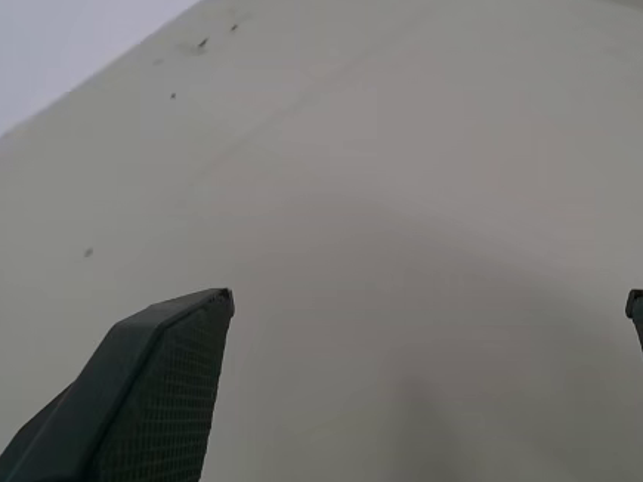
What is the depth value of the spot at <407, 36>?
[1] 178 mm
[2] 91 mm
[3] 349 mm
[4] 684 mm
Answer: 3
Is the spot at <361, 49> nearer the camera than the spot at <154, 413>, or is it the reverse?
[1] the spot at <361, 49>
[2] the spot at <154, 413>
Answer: 2
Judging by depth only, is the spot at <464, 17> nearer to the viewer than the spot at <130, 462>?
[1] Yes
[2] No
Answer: 2
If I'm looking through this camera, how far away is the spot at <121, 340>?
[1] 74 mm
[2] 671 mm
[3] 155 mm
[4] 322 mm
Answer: 1
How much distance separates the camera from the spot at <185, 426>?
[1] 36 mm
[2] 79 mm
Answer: 2
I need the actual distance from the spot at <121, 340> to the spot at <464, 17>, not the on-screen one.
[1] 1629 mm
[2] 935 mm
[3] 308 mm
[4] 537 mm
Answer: 3
